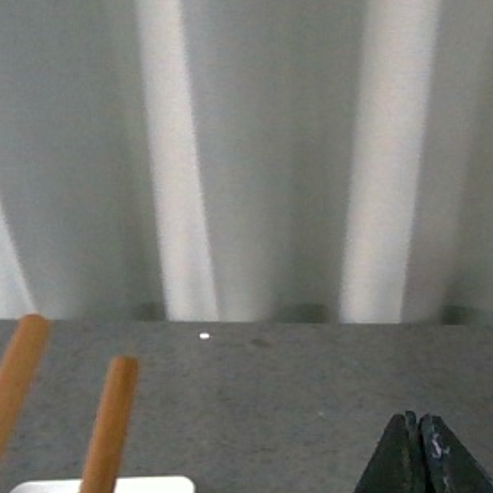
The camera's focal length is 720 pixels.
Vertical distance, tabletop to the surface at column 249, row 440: 0 in
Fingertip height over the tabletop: 11 in
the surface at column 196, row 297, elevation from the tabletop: 1 in
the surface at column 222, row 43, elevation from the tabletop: 9 in
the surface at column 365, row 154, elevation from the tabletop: 6 in
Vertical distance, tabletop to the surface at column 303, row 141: 6 in
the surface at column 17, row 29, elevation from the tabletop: 9 in
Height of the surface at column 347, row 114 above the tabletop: 7 in
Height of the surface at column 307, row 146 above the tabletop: 6 in
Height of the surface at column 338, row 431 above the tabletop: 0 in
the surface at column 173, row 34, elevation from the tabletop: 9 in
